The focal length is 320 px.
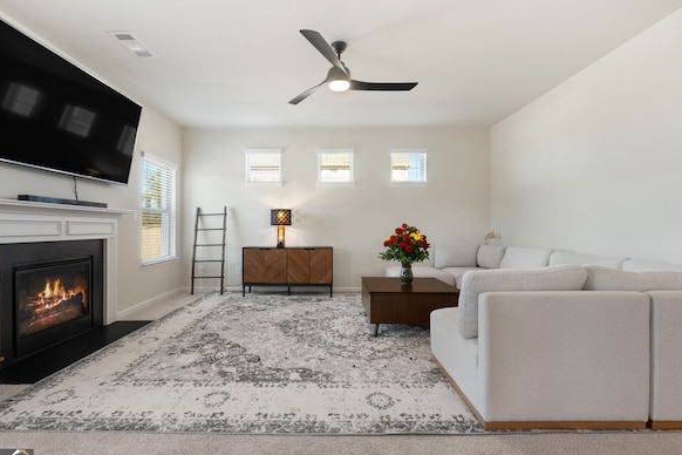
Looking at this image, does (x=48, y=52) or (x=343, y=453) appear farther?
(x=48, y=52)

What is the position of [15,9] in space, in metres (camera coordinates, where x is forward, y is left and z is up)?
(2.46, 2.59, 1.73)

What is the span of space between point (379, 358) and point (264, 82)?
328cm

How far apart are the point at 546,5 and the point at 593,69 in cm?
147

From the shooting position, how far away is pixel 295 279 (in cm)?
524

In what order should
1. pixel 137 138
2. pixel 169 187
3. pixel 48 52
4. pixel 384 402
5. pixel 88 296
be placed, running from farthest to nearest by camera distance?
pixel 169 187 → pixel 137 138 → pixel 88 296 → pixel 48 52 → pixel 384 402

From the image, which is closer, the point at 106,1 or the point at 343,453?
the point at 343,453

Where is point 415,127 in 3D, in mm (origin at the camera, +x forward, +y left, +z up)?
(5681, -1314, 1782)

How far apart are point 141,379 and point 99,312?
1.79 m

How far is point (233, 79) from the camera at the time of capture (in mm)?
3691

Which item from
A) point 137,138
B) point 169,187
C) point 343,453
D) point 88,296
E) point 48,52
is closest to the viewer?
point 343,453

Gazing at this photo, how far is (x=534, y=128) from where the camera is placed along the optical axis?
451 cm

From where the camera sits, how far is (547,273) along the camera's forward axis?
6.24 ft

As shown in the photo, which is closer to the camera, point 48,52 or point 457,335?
point 457,335

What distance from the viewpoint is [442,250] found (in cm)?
532

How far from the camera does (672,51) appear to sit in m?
2.68

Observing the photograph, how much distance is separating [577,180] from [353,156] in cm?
326

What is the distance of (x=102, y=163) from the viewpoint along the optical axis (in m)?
3.42

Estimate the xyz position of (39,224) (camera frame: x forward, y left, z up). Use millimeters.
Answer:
(2778, 2684, 27)

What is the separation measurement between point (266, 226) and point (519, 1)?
14.9 feet

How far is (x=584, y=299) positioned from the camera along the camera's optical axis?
177cm

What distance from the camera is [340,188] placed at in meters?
5.69

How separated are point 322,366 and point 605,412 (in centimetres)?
180
